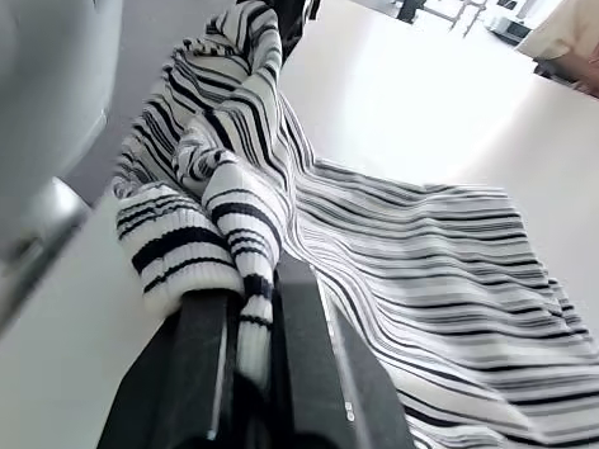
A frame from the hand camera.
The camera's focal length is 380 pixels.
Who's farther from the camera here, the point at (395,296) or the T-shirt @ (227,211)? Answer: The point at (395,296) sits farther back.
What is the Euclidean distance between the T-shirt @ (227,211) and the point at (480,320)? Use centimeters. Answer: Roughly 18.7 centimeters in a straight line.
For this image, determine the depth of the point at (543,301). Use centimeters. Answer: About 25.0 centimeters from the camera.
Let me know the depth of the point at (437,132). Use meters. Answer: Maybe 0.424 meters.
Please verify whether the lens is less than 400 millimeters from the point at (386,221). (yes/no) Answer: yes
